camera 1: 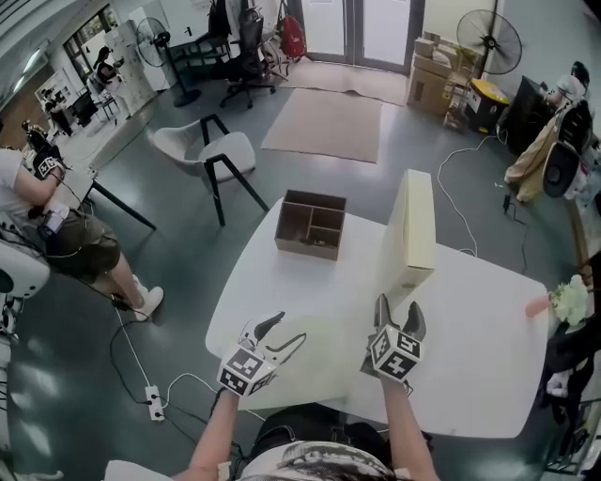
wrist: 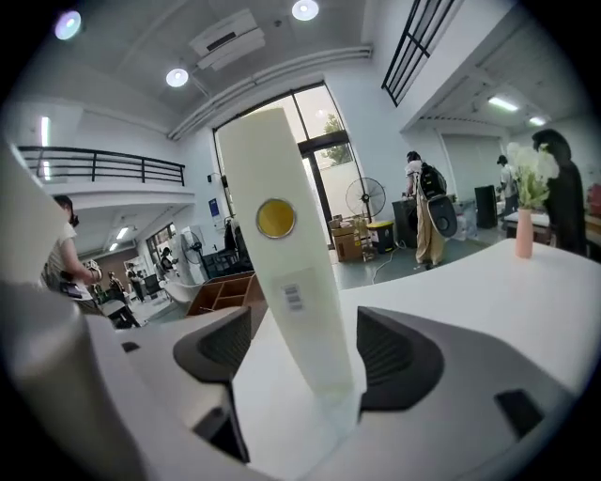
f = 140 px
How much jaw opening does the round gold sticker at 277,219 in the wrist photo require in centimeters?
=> 2.8 cm wide.
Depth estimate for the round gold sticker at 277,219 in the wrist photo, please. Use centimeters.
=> Roughly 9.9 cm from the viewpoint.
